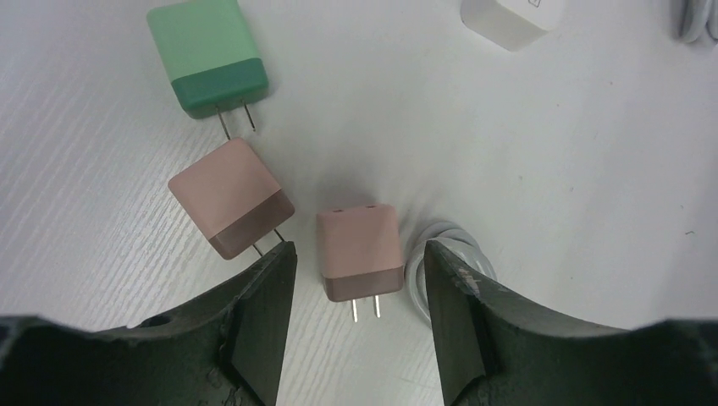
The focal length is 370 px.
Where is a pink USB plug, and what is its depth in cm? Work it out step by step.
Location: (357, 232)
Edges: (322, 269), (402, 258)
Size in pixels = √((402 - 322)² + (269 - 258)²) = 81 px
Actual size ≈ 3.8 cm
Distance from the camera = focal length × actual size / size in pixels = 370 × 3.8 / 81 = 17.4 cm
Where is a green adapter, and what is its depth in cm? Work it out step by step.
Location: (212, 63)
Edges: (165, 70), (251, 38)
Size in pixels = √((251 - 165)² + (70 - 38)²) = 92 px
Actual size ≈ 3.9 cm
Distance from the camera = focal length × actual size / size in pixels = 370 × 3.9 / 92 = 15.7 cm
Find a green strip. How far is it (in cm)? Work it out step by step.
Location: (228, 86)
Edges: (179, 101), (266, 76)
Size in pixels = √((266 - 179)² + (101 - 76)²) = 91 px
Actual size ≈ 3.9 cm
Distance from the camera = focal length × actual size / size in pixels = 370 × 3.9 / 91 = 15.9 cm
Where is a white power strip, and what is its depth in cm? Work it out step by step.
Location: (512, 21)
Edges: (466, 25), (556, 25)
Size in pixels = 556 - 466 = 90 px
Actual size ≈ 5.0 cm
Distance from the camera = focal length × actual size / size in pixels = 370 × 5.0 / 90 = 20.6 cm
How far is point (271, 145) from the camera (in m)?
0.194
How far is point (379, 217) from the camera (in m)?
0.171
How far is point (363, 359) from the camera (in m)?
0.216
